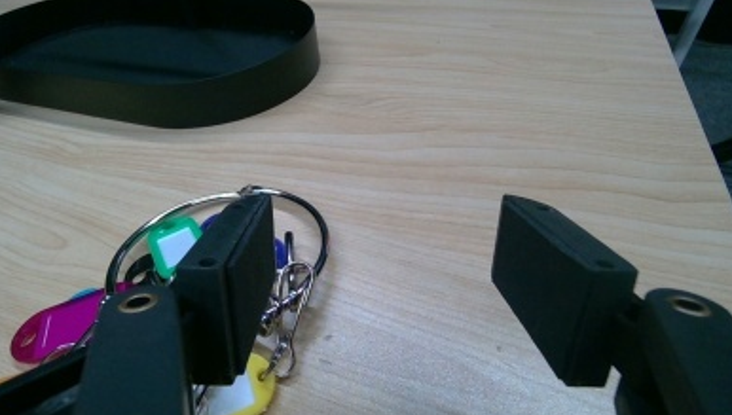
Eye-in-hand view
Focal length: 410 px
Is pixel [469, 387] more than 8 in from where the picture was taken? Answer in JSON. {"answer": false}
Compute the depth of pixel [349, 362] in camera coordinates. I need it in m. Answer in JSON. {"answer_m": 0.139}
